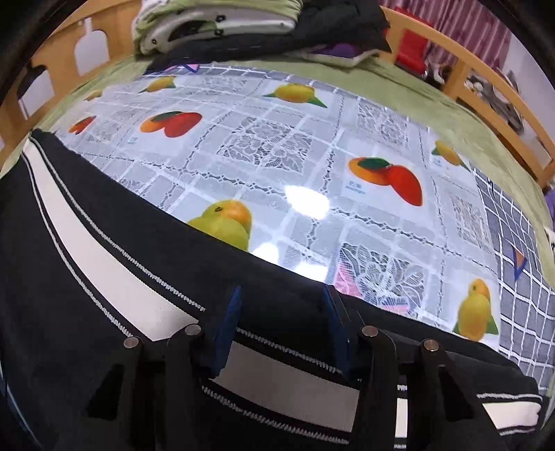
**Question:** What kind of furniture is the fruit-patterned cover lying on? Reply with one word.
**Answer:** Table

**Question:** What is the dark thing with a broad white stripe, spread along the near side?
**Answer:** A piece of black fabric, possibly clothing

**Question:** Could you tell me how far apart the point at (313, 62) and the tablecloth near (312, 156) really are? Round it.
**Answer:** 41 centimetres.

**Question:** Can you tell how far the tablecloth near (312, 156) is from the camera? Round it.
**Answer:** 18 centimetres.

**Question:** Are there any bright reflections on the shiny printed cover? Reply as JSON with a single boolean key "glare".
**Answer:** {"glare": true}

